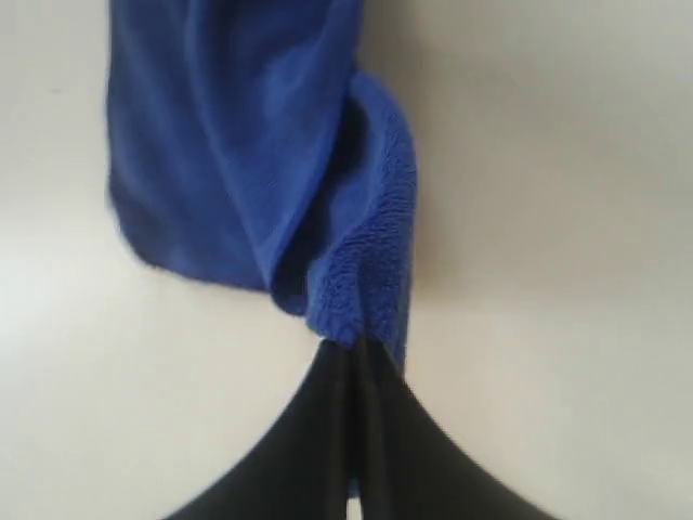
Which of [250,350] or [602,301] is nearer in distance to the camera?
[602,301]

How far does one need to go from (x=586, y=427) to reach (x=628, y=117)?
0.13 m

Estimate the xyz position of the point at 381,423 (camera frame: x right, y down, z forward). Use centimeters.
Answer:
(0.6, 2.9, 8.2)

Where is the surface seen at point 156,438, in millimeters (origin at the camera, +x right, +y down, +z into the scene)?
(-105, 113, 300)

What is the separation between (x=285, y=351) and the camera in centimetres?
27.0

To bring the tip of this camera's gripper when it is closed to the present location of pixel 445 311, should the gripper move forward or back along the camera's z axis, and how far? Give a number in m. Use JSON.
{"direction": "forward", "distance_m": 0.124}

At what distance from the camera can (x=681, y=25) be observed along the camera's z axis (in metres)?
0.21

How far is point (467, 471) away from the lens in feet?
0.23

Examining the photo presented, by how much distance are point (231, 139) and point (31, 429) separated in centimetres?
23.2

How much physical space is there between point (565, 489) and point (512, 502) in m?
0.21

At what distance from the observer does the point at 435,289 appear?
0.24 metres

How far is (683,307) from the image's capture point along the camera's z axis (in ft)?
0.71

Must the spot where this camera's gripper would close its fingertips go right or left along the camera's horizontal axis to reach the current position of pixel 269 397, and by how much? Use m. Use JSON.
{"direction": "left", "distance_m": 0.041}

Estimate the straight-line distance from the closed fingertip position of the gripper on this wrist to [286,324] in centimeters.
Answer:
15.2

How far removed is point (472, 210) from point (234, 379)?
15.0 cm

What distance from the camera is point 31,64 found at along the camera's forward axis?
293mm

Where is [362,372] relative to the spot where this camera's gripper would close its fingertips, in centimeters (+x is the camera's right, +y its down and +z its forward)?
(0.2, -0.7, -2.1)

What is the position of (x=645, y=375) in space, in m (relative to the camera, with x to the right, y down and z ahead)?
(0.125, 0.058, 0.224)

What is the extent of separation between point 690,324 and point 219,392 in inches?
8.72

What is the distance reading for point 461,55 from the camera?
0.754 feet

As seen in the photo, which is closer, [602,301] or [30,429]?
[602,301]

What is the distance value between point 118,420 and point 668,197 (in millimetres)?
299

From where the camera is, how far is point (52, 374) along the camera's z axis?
1.037 ft

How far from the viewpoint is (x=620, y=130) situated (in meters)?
0.22
